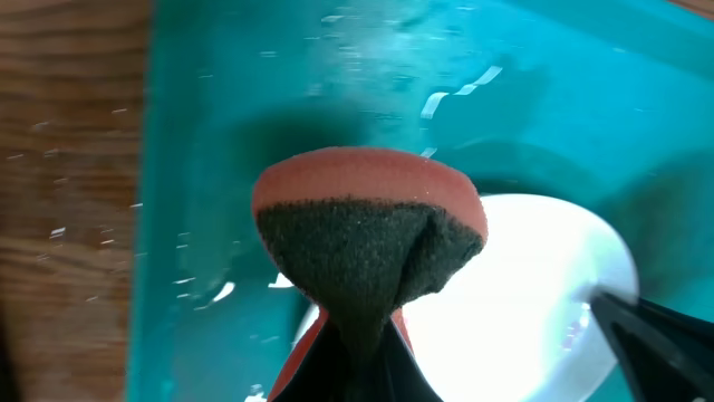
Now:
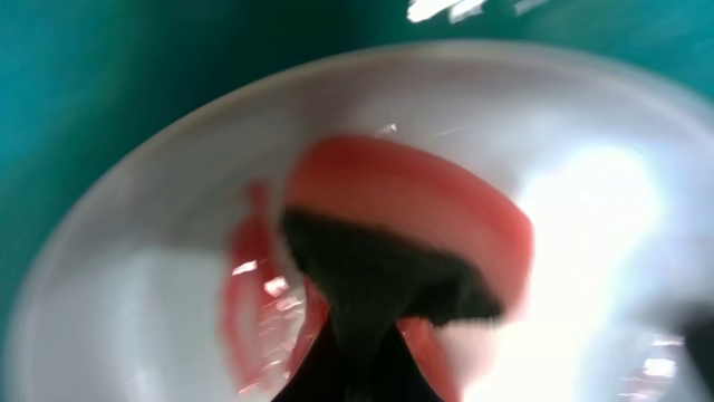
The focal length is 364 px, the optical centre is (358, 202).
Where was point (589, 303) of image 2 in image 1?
[543, 288]
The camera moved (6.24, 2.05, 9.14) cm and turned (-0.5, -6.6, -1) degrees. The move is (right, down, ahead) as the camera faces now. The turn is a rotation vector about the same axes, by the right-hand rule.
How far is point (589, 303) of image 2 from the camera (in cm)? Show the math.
Match in image 1: (543, 288)
Lens distortion: small
Corrected for the turn = (543, 288) rotated by (0.5, 6.6, 1) degrees = (597, 294)
Parallax in y = 294 − 303 = -9 px, too small to triangulate
Depth ≈ 10.6 cm
